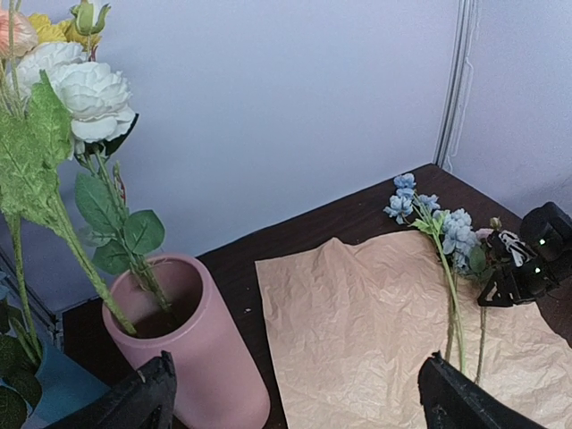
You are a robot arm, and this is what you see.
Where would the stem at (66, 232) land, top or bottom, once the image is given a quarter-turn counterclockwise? bottom
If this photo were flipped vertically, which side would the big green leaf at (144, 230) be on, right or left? left
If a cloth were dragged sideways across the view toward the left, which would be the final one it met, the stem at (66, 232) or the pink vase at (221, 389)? the stem
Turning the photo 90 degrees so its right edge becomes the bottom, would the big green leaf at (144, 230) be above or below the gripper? above
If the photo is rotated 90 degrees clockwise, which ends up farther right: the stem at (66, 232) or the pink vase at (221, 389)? the stem
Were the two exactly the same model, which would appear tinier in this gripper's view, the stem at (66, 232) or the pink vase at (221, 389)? the pink vase
